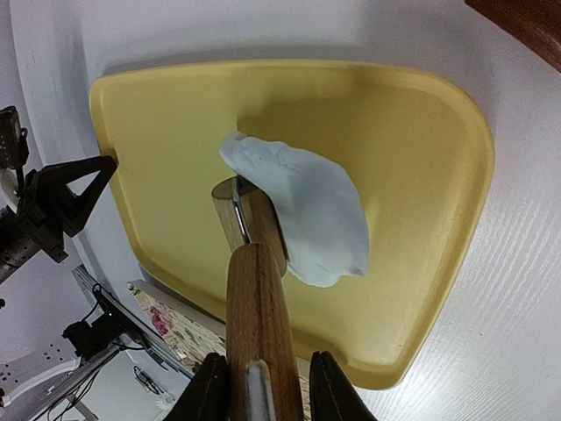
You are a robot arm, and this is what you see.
<question>Which is closest to the camera between the spot at <192, 181> and the spot at <450, 294>?</question>
<answer>spot at <450, 294></answer>
<question>Which is closest to the camera between the spot at <224, 367> and the spot at <140, 104>?</question>
<answer>spot at <224, 367></answer>
<question>Which is closest to the camera between the spot at <145, 168> and the spot at <39, 364>?</question>
<answer>spot at <145, 168></answer>
<question>Report the depth value at the spot at <216, 67>. Measure in m. Leave out the unit.</question>
<answer>0.151</answer>
<question>Compute the norm of the vector from the spot at <39, 364> to the spot at <216, 67>. Measure in m. Leave out the unit.</question>
<answer>0.598</answer>
<question>How far from the spot at <192, 181> is the spot at <145, 168>, in m? Leave out the unit.</question>
<answer>0.063</answer>
